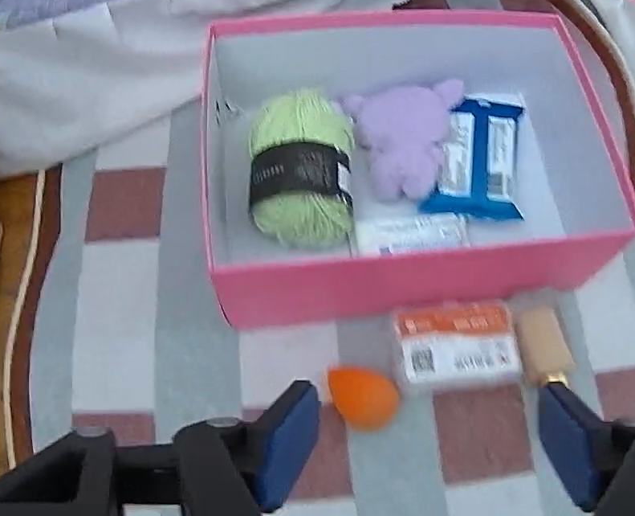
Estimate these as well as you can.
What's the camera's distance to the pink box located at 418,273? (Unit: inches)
14.5 inches
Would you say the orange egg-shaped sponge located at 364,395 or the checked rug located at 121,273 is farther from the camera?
The checked rug
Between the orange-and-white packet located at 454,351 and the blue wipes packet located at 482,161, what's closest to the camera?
The orange-and-white packet
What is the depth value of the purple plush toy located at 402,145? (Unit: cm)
46.2 centimeters
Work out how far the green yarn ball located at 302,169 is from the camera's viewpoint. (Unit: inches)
16.1 inches
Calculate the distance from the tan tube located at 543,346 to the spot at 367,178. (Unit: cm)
19.3 centimeters
